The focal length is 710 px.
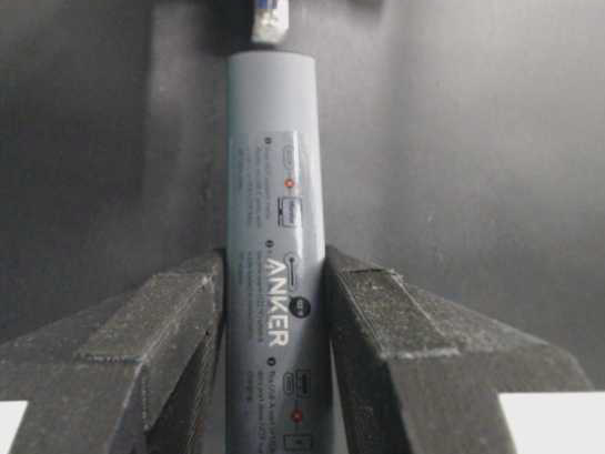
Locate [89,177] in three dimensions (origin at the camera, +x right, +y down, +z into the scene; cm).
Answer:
(-5.8, -1.4, 19.3)

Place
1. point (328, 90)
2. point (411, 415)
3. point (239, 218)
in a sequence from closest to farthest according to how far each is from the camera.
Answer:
point (411, 415)
point (239, 218)
point (328, 90)

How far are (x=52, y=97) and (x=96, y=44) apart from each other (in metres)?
0.019

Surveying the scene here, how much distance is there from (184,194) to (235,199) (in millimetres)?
49

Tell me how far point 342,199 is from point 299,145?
56 mm

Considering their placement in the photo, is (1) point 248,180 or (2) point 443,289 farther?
(2) point 443,289

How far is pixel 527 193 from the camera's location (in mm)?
216

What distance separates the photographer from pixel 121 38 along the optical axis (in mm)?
197

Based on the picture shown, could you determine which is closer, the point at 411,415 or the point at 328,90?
the point at 411,415

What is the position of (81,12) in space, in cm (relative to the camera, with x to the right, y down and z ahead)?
(-6.1, -6.0, 19.5)

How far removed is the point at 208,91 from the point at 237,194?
0.060 m

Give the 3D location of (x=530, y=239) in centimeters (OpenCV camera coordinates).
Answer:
(6.9, 0.4, 21.5)

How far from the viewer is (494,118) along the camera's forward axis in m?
0.216

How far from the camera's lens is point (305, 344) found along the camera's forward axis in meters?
0.142

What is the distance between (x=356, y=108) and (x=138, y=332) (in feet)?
0.423

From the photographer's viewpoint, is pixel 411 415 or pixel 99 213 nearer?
pixel 411 415

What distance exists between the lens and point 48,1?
0.194m

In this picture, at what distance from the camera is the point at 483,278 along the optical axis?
8.38 inches

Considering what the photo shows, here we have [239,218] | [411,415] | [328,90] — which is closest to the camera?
[411,415]

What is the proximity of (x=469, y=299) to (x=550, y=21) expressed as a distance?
90mm

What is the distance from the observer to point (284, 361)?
14.0cm

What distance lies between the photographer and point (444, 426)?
0.072 metres

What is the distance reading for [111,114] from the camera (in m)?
0.194
